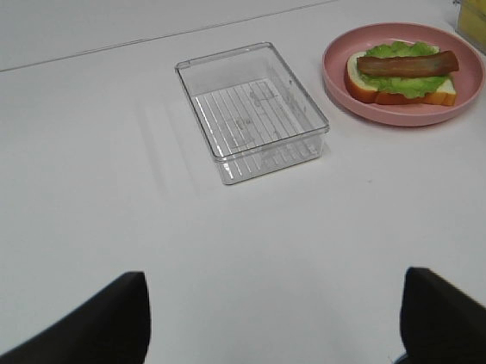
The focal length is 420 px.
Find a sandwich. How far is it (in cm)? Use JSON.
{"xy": [397, 73], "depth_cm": 54.4}
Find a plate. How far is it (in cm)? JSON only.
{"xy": [364, 38], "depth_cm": 63.2}
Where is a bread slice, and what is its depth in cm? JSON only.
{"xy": [360, 90], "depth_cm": 54.6}
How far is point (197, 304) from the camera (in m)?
0.383
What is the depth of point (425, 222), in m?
0.435
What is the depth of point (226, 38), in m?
0.676
